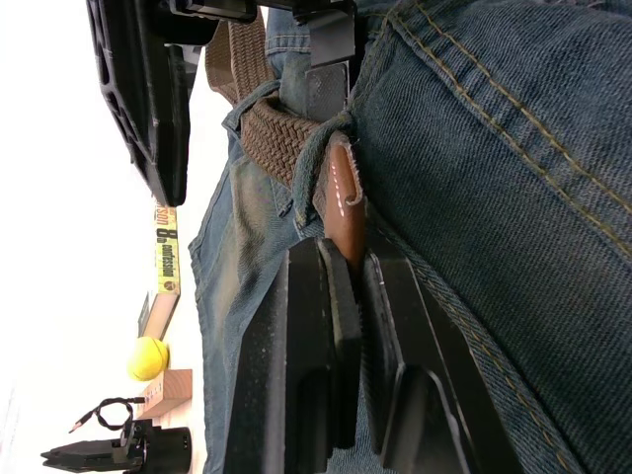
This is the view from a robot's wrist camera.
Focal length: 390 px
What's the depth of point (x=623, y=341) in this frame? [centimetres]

Approximately 7.7 cm.

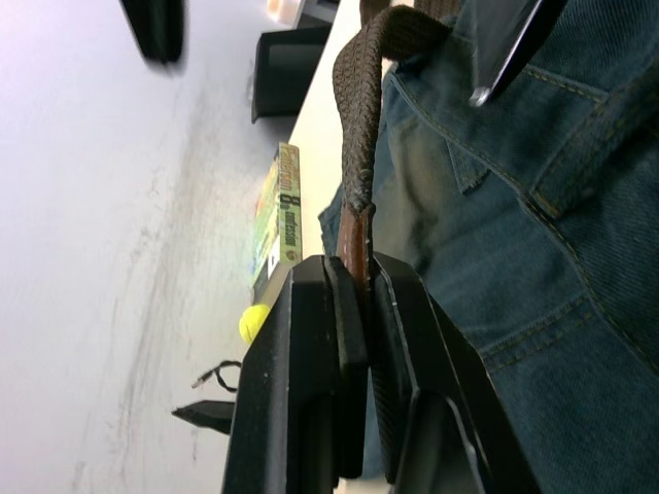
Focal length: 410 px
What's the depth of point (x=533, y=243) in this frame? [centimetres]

Approximately 17.4 cm.

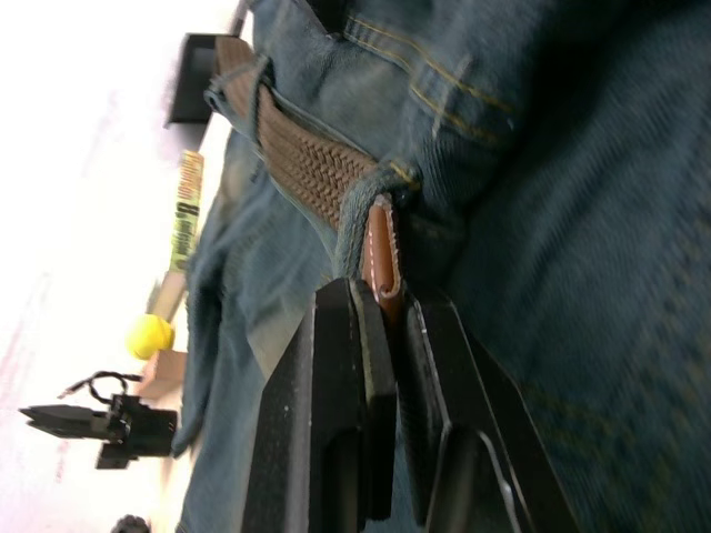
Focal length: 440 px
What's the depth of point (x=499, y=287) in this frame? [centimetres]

Approximately 10.4 cm.

